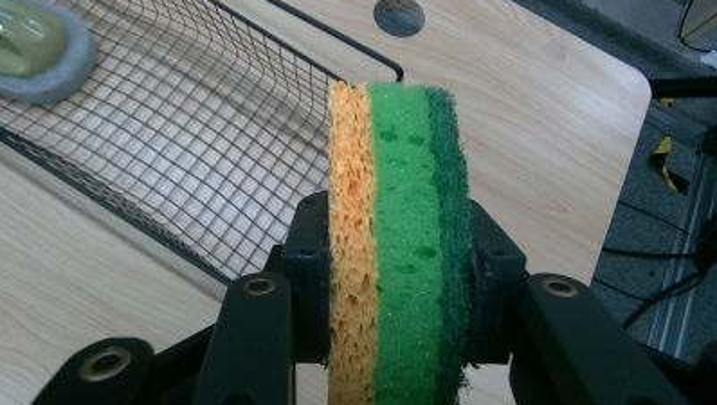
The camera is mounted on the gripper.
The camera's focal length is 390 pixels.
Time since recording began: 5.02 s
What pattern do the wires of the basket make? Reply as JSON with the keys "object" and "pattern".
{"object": "basket", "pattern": "grid"}
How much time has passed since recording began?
5.02 s
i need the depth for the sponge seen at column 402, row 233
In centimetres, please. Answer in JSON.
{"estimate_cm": 7.6}
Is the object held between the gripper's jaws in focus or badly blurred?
Mostly in focus
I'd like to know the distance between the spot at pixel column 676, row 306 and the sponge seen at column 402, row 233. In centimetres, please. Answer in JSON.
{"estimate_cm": 120.0}
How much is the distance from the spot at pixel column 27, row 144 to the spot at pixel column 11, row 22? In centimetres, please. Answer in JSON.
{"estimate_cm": 8.6}
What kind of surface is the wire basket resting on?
It is resting on a light tabletop with a wood-grain look.
